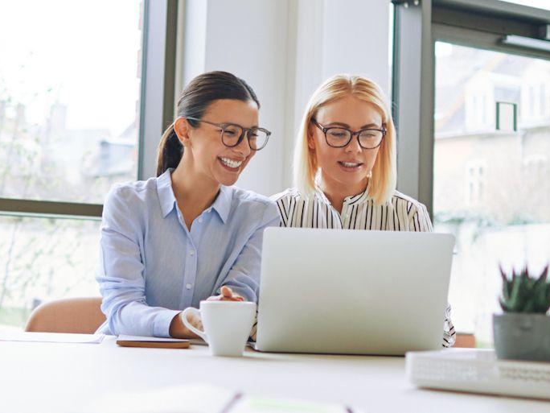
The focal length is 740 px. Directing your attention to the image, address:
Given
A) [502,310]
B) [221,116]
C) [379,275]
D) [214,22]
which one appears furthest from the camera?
[214,22]

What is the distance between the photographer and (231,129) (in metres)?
2.05

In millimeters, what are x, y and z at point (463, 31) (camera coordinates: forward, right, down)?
(3495, 887, -821)

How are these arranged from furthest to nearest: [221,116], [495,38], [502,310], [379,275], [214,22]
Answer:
[495,38]
[214,22]
[221,116]
[379,275]
[502,310]

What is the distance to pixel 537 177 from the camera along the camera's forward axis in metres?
3.64

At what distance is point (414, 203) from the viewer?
2250 mm

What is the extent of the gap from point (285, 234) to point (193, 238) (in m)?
0.74

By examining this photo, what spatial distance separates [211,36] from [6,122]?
34.4 inches

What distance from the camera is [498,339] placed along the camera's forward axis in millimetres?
1035

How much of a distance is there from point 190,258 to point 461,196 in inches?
74.1

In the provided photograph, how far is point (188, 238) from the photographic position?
6.46 ft

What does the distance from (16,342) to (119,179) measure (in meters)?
1.70

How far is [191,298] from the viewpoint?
1961 mm

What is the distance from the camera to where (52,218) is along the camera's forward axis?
2946 millimetres

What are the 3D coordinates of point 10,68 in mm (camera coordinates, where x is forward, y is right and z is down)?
(2923, -1040, -544)

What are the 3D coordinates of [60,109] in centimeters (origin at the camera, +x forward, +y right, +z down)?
(298, -86, -39)

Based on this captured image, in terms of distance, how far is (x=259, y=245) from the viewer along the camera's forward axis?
204 centimetres

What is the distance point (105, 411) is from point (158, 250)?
1257 millimetres

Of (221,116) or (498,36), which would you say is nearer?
(221,116)

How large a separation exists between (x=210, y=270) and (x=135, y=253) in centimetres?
21

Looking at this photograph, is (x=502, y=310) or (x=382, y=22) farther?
(x=382, y=22)

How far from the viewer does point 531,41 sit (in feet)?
11.7

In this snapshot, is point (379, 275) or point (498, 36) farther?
point (498, 36)
